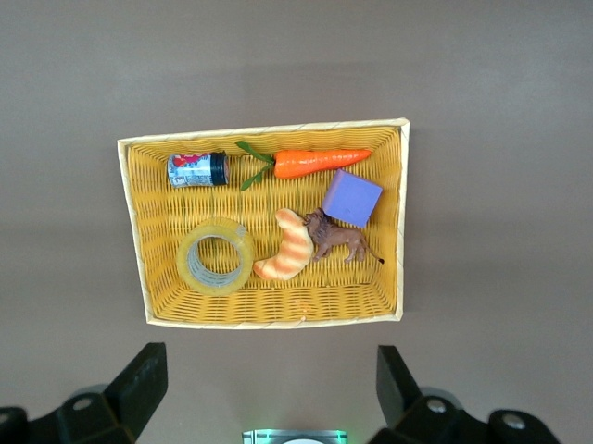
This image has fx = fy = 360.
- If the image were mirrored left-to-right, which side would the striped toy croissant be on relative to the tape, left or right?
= left
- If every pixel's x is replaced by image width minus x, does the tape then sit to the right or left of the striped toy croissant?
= right
